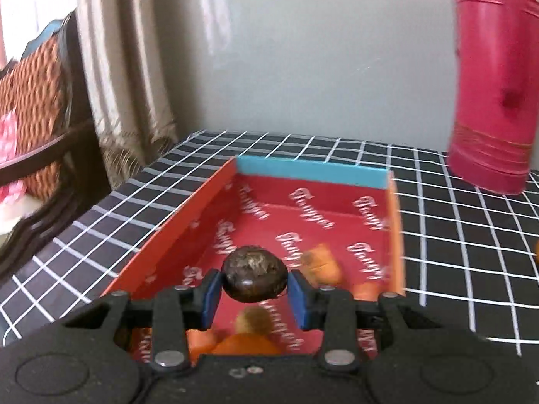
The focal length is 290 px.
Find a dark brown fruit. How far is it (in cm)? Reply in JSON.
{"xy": [255, 275], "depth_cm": 13.8}
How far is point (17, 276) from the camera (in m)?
0.240
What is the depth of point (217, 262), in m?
0.245
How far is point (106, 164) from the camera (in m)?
0.587
